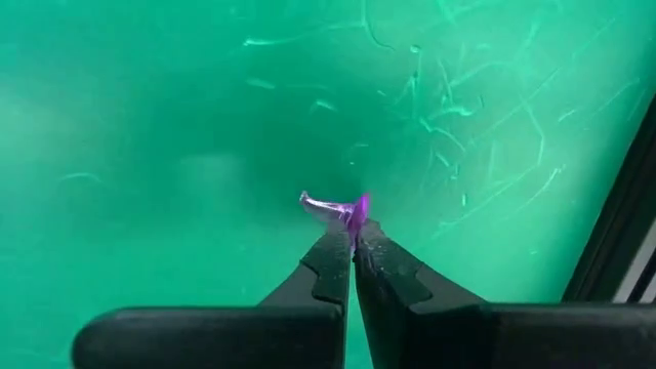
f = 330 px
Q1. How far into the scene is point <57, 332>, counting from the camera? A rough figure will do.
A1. 126 mm

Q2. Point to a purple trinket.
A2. <333, 209>

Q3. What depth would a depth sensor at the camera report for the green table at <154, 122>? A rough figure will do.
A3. 99 mm

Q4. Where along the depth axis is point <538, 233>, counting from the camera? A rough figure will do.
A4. 132 mm

